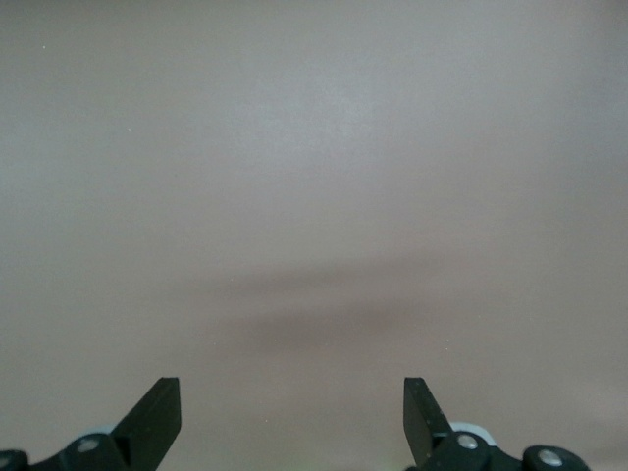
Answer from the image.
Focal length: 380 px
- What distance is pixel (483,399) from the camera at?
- roughly 66.0 centimetres
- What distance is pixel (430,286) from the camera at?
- roughly 62.6 centimetres
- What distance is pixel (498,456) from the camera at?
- roughly 10.2 centimetres
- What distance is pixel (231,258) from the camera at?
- roughly 61.8 centimetres
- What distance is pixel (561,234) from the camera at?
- roughly 61.1 centimetres
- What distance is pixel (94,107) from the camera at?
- roughly 57.7 centimetres
